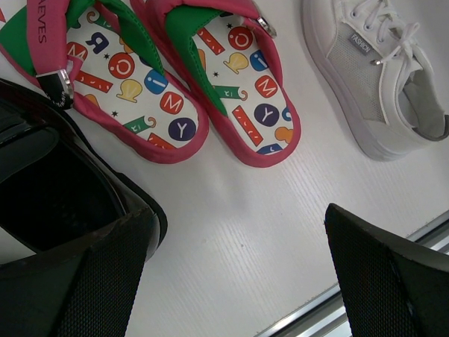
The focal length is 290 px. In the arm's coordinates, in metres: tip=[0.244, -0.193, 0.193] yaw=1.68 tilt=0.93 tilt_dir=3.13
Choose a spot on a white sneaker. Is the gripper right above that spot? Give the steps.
White sneaker: at (367, 53)
Where the gripper would land: (215, 198)
Gap right in the picture ~ 0.155 m
Gap up in the picture ~ 0.149 m
Picture right, in the arm's axes = (cos(yaw), sin(yaw)) = (cos(1.68), sin(1.68)) = (-0.109, 0.994)
Picture up, in the arm's axes = (-sin(yaw), cos(yaw)) = (-0.994, -0.109)
Move = gap right * picture right + gap up * picture up = 0.155 * (-0.109, 0.994) + 0.149 * (-0.994, -0.109) = (-0.165, 0.138) m
Goal = tip + move = (0.244, -0.193) + (-0.165, 0.138) = (0.079, -0.055) m
Length of the move = sqrt((-0.165)**2 + 0.138**2) = 0.215 m
Lined up (within 0.02 m)? 0.215 >= 0.02, so no
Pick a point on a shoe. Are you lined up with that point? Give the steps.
Shoe: at (218, 36)
Where the gripper would land: (215, 198)
Gap right in the picture ~ 0.003 m
Gap up in the picture ~ 0.170 m
Picture right, in the arm's axes = (cos(yaw), sin(yaw)) = (cos(1.68), sin(1.68)) = (-0.109, 0.994)
Picture up, in the arm's axes = (-sin(yaw), cos(yaw)) = (-0.994, -0.109)
Move = gap right * picture right + gap up * picture up = 0.003 * (-0.109, 0.994) + 0.170 * (-0.994, -0.109) = (-0.169, -0.016) m
Goal = tip + move = (0.244, -0.193) + (-0.169, -0.016) = (0.075, -0.209) m
Length of the move = sqrt((-0.169)**2 + (-0.016)**2) = 0.170 m
Lined up (within 0.02 m)? 0.170 >= 0.02, so no
